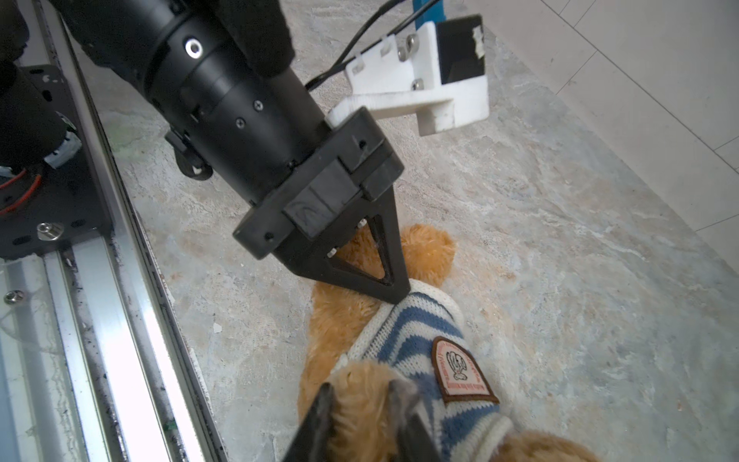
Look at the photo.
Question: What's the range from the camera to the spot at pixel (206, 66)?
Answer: Estimated at 9.2 cm.

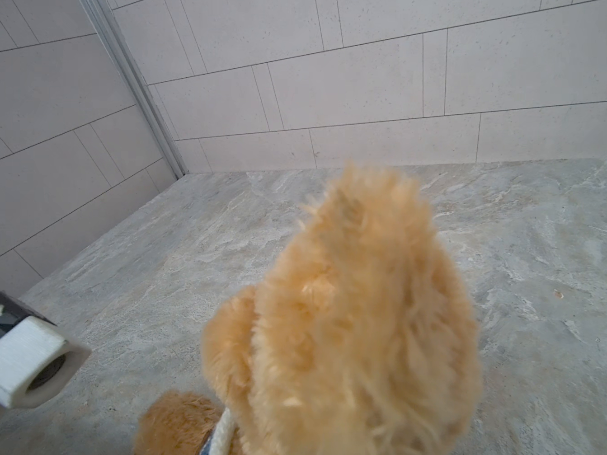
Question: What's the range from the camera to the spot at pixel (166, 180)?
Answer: Estimated at 87.1 cm.

